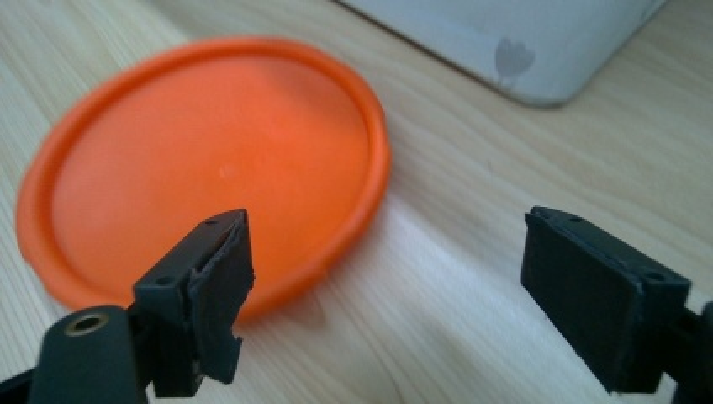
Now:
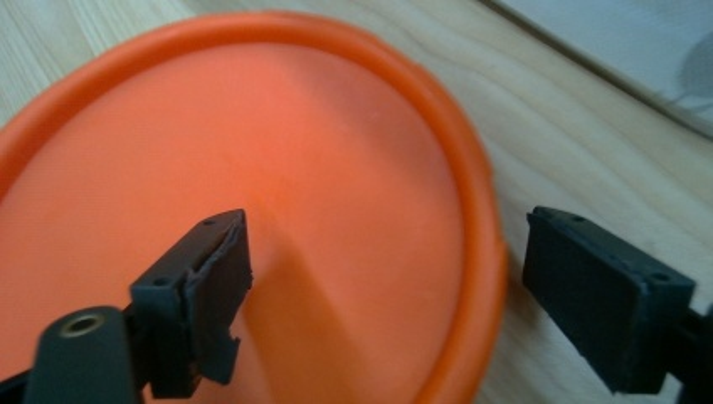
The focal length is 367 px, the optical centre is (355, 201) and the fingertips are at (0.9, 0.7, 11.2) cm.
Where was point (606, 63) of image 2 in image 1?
[461, 63]
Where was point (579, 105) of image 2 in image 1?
[449, 89]
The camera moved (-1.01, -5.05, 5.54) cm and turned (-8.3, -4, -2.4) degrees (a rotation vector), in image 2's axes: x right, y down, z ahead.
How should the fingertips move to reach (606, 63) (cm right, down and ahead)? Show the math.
Same point in image 1: (461, 63)
Lens distortion: small
Corrected for the turn = (461, 63) rotated by (8.3, 4, 2.4) degrees = (505, 0)
Parallax in x = 505 - 606 = -101 px
Pixels from centre = 505 - 355 = 150 px
Depth = (focal length × move right - pixels from centre × move ahead) / parallax = (367 × (-1.01) - 150 × 5.54) / (-101) = (-370.67 - 831) / (-101) = -1201.67 / (-101) = 11.9 cm
Right of the camera = (x - centre x) × depth / focal length = (606 - 355) × 11.9 / 367 = 8.1 cm
Down from the camera = (y - centre y) × depth / focal length = (63 - 201) × 11.9 / 367 = -4.5 cm
From the fingertips = (right, down, depth) - fingertips = (8.1, -4.5, 11.9) - (0.9, 0.7, 11.2) = (7.2, -5.2, 0.7) cm
Between the fingers? no
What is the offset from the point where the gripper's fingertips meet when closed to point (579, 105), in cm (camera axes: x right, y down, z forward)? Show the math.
Same point in image 1: (449, 89)
Lens distortion: small
Corrected for the turn = (449, 89) rotated by (8.3, 4, 2.4) degrees = (489, 30)
Parallax in x = 489 - 579 = -90 px
Pixels from centre = 489 - 355 = 134 px
Depth = (focal length × move right - pixels from centre × move ahead) / parallax = (367 × (-1.01) - 134 × 5.54) / (-90) = (-370.67 - 742.36) / (-90) = -1113.03 / (-90) = 12.4 cm
Right of the camera = (x - centre x) × depth / focal length = (579 - 355) × 12.4 / 367 = 7.6 cm
Down from the camera = (y - centre y) × depth / focal length = (105 - 201) × 12.4 / 367 = -3.2 cm
From the fingertips = (right, down, depth) - fingertips = (7.6, -3.2, 12.4) - (0.9, 0.7, 11.2) = (6.7, -3.9, 1.2) cm
Between the fingers? no
